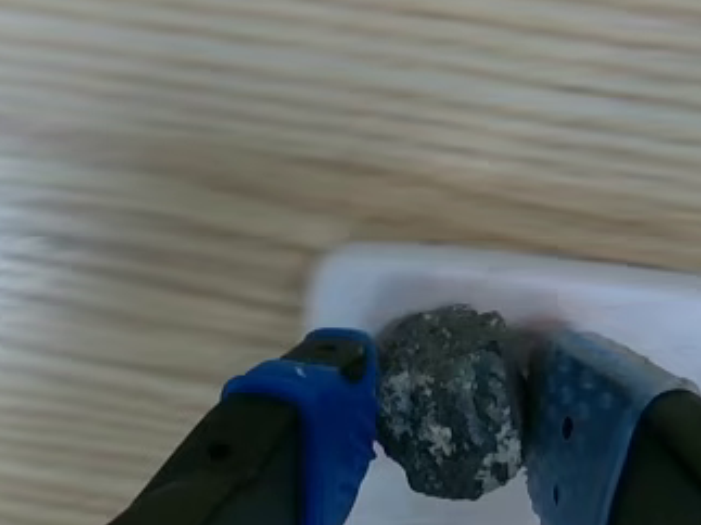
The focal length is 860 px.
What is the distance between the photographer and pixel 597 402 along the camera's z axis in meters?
0.114

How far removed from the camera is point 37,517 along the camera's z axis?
156 mm

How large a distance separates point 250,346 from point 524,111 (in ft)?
0.180

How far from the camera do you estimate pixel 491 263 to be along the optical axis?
12.3 cm

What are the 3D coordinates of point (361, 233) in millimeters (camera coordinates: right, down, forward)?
(2, -4, 126)

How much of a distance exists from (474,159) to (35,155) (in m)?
0.063

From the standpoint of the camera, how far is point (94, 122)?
124 mm

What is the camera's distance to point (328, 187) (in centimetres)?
12.4

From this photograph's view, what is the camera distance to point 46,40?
0.395ft

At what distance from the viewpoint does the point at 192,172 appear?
0.125 metres

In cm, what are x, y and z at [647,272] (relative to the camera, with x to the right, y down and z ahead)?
(4.2, 0.2, 12.2)

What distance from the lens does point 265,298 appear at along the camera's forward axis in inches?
5.20

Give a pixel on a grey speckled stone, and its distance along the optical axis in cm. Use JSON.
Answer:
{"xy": [452, 402], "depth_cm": 12.6}

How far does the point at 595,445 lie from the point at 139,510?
0.062 metres

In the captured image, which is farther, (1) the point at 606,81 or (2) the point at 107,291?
(2) the point at 107,291

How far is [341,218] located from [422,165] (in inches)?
0.55

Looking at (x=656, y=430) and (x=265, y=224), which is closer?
(x=656, y=430)

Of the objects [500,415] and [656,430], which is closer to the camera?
[656,430]
